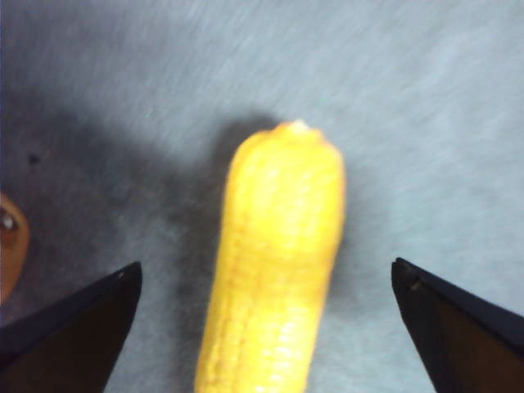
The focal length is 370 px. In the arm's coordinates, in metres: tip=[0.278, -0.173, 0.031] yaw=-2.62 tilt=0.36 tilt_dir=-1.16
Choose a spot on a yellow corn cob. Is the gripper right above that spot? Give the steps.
Yellow corn cob: pixel (282, 217)
Going straight down, the gripper lands at: (268, 272)
Error right in the picture ≈ 0.004 m
Error up in the picture ≈ 0.021 m
Picture right, in the arm's axes = (cos(yaw), sin(yaw)) = (cos(-2.62), sin(-2.62)) = (-0.867, -0.498)
Picture up, in the arm's axes = (-sin(yaw), cos(yaw)) = (0.498, -0.867)
Move = error right × picture right + error up × picture up = 0.004 × (-0.867, -0.498) + 0.021 × (0.498, -0.867) = (0.007, -0.020) m
New position = tip + move = (0.278, -0.173) + (0.007, -0.020) = (0.285, -0.193) m
Distance to move = √(0.007² + (-0.020)²) = 0.021 m
Lined up (within 0.02 m)? 0.021 ≥ 0.02, so no
